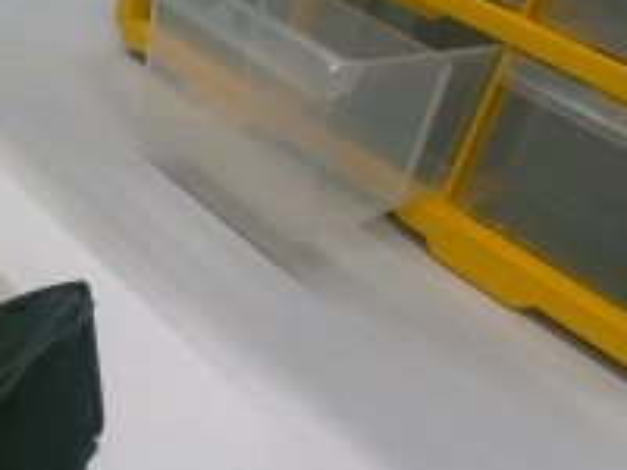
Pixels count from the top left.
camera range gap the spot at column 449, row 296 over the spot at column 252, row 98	5.0 cm.
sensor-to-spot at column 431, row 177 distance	32.9 cm.
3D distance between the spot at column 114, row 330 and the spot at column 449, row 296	15.6 cm.
